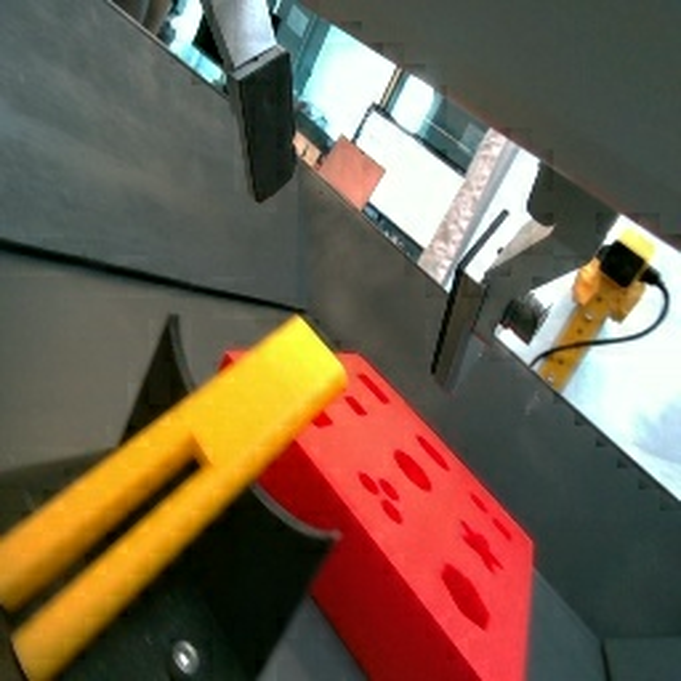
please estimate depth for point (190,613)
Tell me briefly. From where the picture was taken, point (190,613) is about 187 mm away.
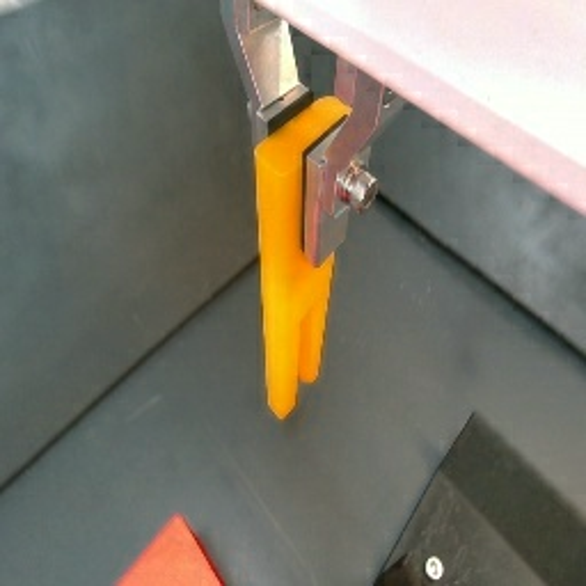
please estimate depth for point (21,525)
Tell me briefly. From where the picture was taken, point (21,525) is about 242 mm away.
